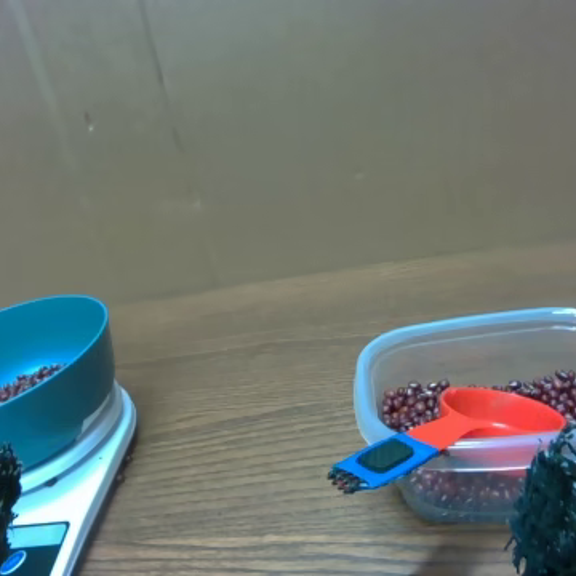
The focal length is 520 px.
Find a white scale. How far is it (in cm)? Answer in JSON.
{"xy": [66, 487], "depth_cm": 34.8}
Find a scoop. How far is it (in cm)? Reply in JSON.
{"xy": [482, 413], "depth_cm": 28.2}
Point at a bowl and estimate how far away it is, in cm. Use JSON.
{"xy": [48, 330], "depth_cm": 44.5}
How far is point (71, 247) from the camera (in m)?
0.664
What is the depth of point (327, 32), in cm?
52.3
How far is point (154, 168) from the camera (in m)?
0.606
